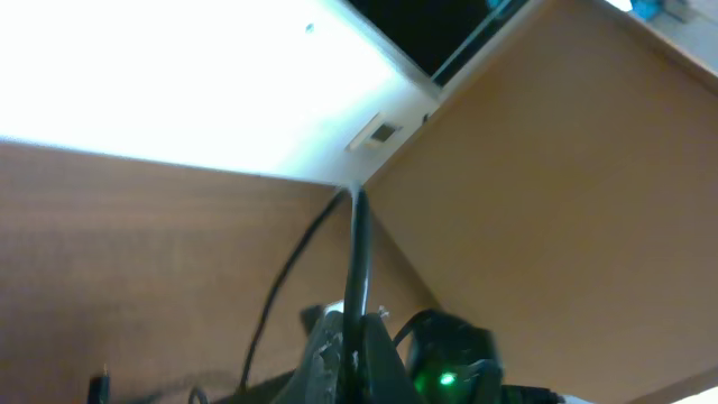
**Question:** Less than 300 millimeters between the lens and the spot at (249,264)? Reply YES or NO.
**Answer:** NO

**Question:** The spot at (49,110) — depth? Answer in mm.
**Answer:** 471 millimeters

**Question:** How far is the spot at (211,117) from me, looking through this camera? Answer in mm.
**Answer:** 625 millimeters

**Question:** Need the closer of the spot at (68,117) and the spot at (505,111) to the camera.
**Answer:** the spot at (68,117)

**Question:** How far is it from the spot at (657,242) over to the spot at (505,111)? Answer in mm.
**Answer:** 457 millimeters

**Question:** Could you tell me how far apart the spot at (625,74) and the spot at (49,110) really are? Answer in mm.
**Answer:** 1074 millimeters

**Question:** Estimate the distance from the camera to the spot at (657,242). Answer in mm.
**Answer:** 777 millimeters

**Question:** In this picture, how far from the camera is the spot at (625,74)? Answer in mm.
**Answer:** 812 millimeters

